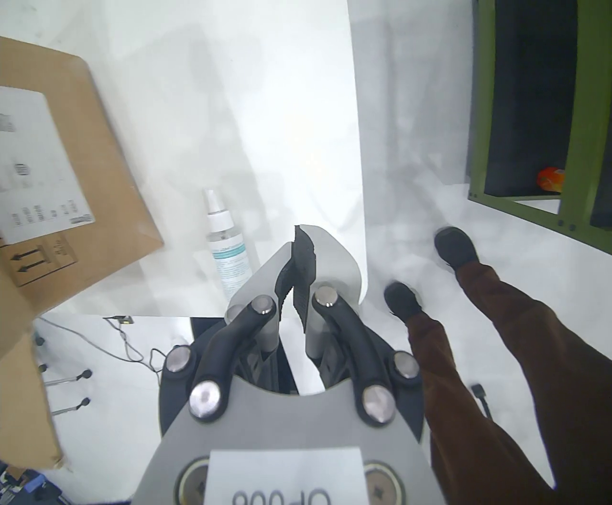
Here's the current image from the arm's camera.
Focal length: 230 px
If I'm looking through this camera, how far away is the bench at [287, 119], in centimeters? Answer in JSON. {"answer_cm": 22.0}
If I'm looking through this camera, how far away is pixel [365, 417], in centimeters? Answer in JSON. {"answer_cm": 5.5}
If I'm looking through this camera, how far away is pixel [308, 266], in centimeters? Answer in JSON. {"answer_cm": 10.3}
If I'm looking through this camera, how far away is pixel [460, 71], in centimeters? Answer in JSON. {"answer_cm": 62.8}
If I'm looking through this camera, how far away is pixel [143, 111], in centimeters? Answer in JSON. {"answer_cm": 24.5}
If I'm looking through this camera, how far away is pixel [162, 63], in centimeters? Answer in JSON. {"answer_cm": 22.3}
